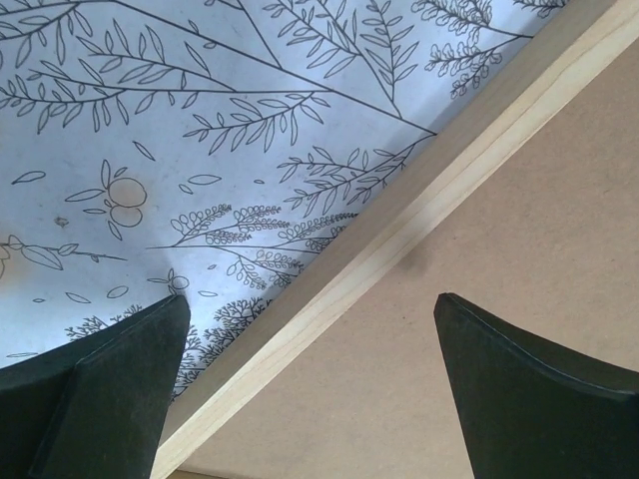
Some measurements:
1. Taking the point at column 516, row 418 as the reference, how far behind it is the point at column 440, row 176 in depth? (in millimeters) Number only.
46
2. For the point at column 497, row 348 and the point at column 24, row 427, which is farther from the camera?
point at column 497, row 348
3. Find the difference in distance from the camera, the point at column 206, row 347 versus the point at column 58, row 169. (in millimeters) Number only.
51
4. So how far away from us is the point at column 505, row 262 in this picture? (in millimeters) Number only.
178
